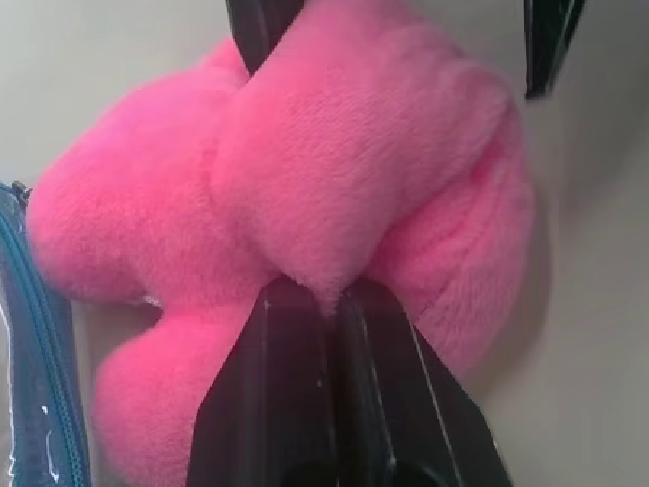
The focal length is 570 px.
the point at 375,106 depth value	3.3 in
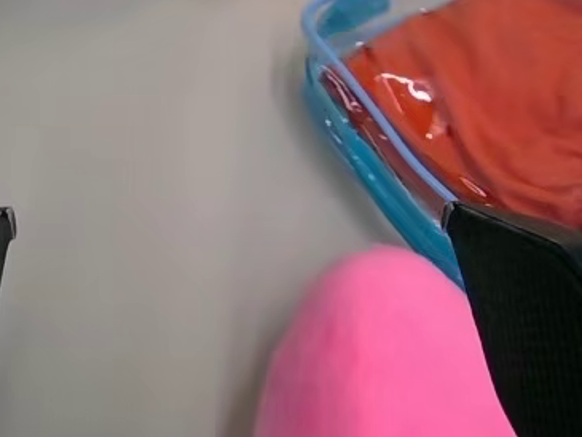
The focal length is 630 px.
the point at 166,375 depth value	8.9 in
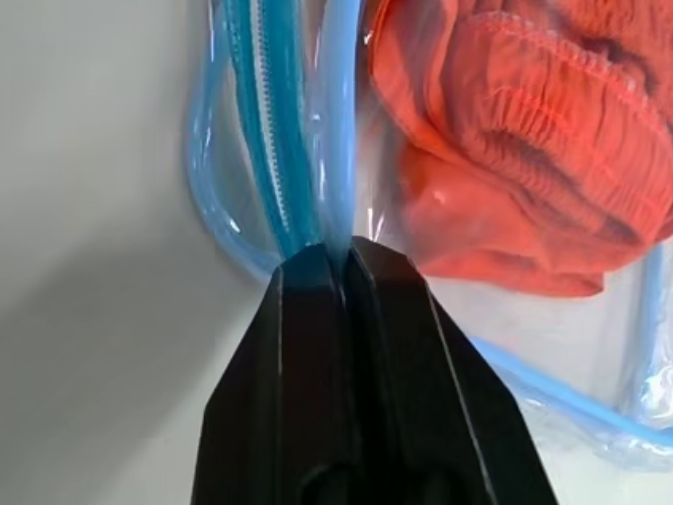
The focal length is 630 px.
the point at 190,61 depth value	4.5 in
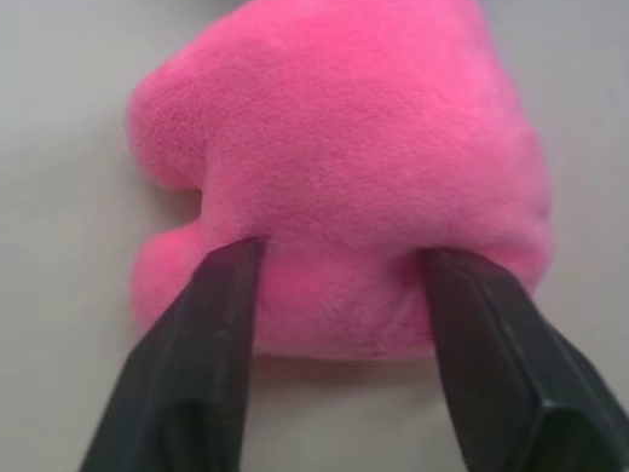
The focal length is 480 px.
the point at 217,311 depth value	2.8 in
